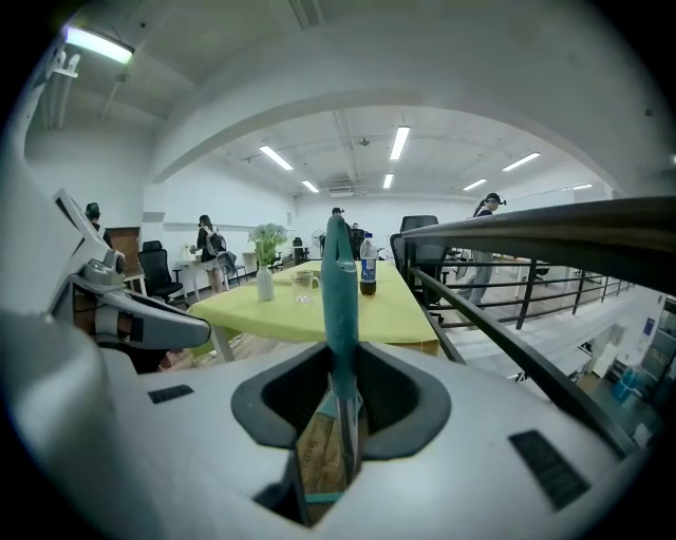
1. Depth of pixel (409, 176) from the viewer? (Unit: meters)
5.079
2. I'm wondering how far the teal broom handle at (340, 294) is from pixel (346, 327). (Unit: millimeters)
22
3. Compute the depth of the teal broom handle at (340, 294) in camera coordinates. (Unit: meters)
0.090
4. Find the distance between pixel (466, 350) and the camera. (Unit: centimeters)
102.7
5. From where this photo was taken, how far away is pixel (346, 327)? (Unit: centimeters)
9.4
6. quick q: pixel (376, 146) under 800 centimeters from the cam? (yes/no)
yes
